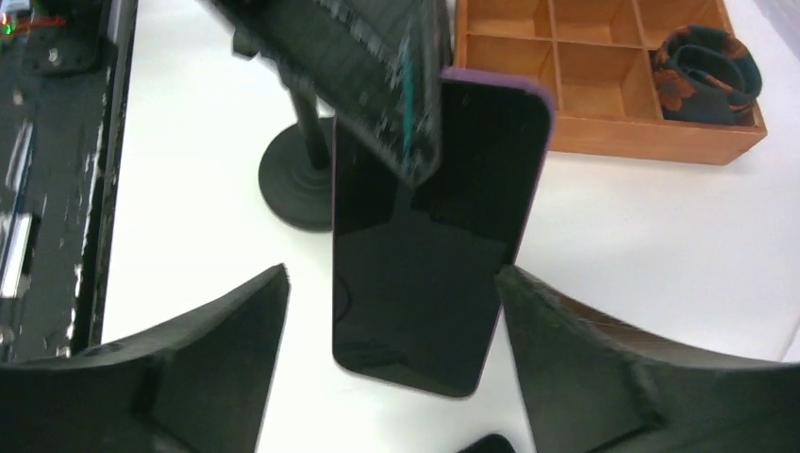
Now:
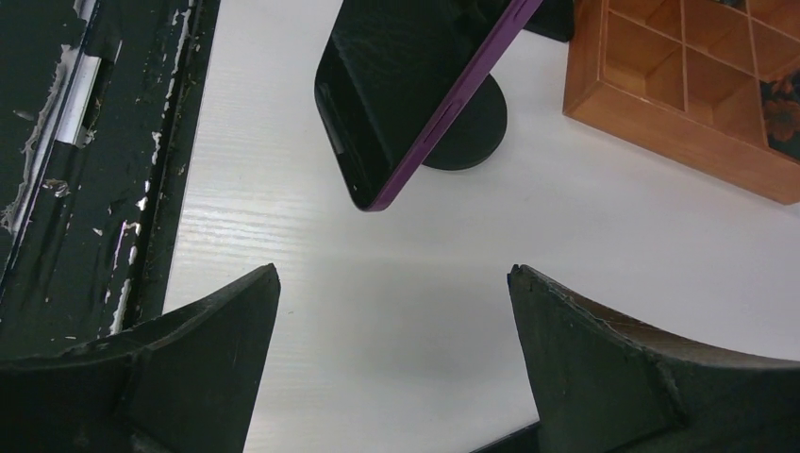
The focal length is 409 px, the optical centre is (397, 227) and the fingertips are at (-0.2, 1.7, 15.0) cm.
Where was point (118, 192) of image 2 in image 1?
[50, 326]
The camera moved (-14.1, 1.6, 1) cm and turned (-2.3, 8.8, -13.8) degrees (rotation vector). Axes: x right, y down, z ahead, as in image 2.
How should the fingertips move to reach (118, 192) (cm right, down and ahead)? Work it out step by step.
Same point in image 1: (50, 326)
Lens distortion: small
Corrected for the turn = (50, 326) rotated by (2.3, -8.8, 13.8) degrees = (-88, 217)
Shift in x = -88 - 118 = -206 px
Pixels from centre = -88 - 397 = -485 px
Depth = (focal length · move right - pixels from centre · move ahead) / shift = (409 · (-14.1) - (-485) · 1) / (-206) = (-5766.9 - (-485)) / (-206) = -5281.9 / (-206) = 25.6 cm
Right of the camera ≈ -17.7 cm
Down from the camera ≈ -2.2 cm
Offset = (right, down, depth) - fingertips = (-17.7, -2.2, 25.6) - (-0.2, 1.7, 15.0) = (-17.5, -3.9, 10.6) cm
Between the fingers? no
